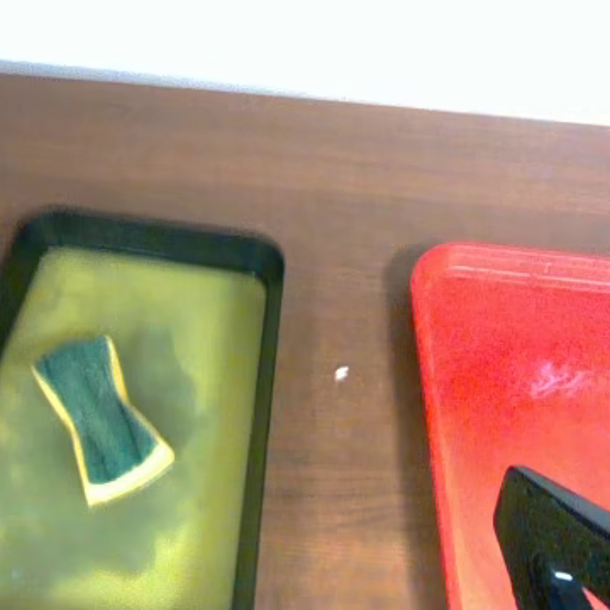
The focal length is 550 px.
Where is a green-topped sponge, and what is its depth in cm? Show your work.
Position in the image: (124, 456)
Endpoints: (74, 342), (135, 490)
Size in the image = √((135 − 74)² + (490 − 342)²) = 160 px
Physical size ≈ 9.6 cm
Distance = focal length × physical size ÷ size in the image = 550 × 9.6 ÷ 160 = 33.0 cm
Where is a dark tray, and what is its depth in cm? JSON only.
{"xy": [68, 227], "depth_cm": 40.9}
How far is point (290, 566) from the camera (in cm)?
30.8
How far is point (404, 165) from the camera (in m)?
0.504
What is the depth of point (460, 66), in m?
0.527
